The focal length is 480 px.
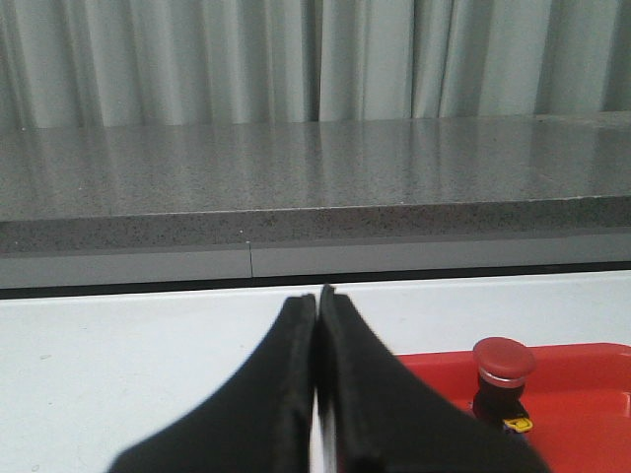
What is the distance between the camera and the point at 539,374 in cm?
39.0

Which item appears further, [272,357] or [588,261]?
[588,261]

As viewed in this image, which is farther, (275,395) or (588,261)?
(588,261)

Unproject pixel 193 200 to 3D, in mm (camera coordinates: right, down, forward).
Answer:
(-148, -17, 585)

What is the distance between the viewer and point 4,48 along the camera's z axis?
105.0 centimetres

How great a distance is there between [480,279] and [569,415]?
22.3 centimetres

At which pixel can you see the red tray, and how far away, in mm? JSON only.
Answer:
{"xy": [582, 395], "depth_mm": 389}

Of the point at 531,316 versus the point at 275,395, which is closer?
the point at 275,395

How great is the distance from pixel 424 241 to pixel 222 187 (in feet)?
0.88

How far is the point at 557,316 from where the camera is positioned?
0.50 metres

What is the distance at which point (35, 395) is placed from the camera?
409mm

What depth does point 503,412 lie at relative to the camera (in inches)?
12.34

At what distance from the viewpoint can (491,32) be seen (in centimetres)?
109.0

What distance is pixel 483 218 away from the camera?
0.56 m

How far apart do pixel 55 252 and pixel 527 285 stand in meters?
0.54

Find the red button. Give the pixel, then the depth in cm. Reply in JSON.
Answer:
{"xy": [504, 356], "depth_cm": 31.0}

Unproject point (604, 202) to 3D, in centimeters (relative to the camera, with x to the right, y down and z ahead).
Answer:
(32.9, -1.4, 55.7)

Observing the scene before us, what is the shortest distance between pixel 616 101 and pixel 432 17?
527 millimetres

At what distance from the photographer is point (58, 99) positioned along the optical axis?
3.562 feet
